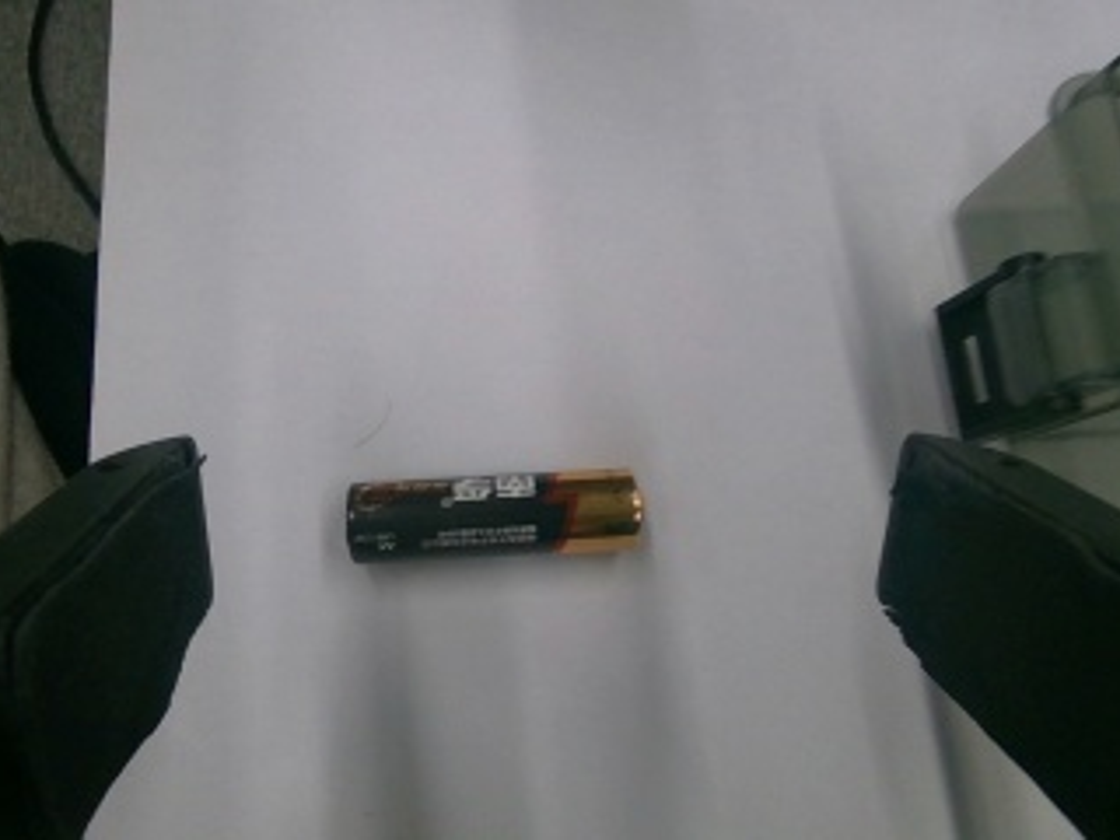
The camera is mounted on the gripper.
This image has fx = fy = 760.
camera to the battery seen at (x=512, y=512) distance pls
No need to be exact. 5 inches
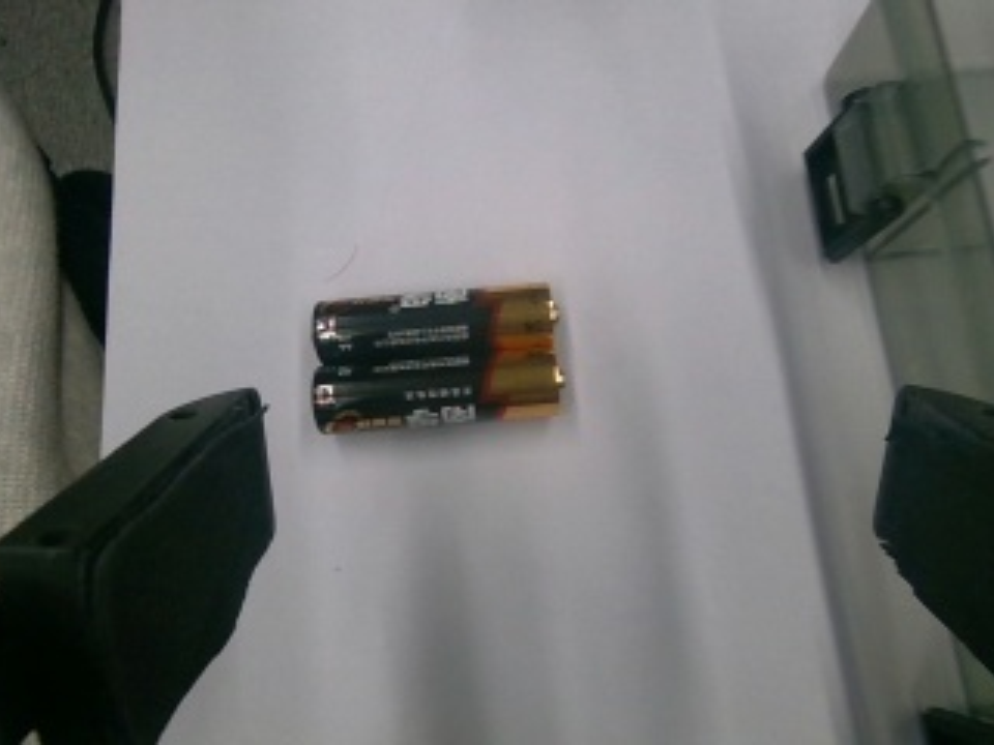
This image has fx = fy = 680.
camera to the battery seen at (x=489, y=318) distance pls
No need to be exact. 5 inches
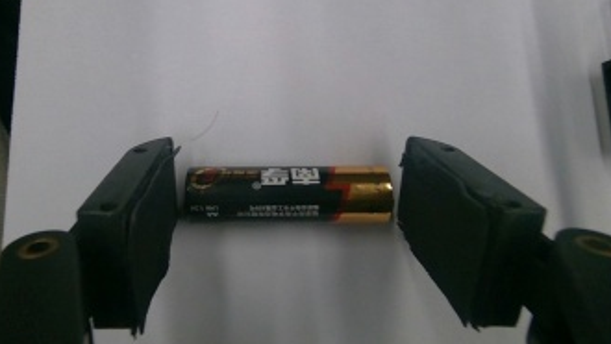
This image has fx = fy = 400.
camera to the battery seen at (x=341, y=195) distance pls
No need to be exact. 4 inches
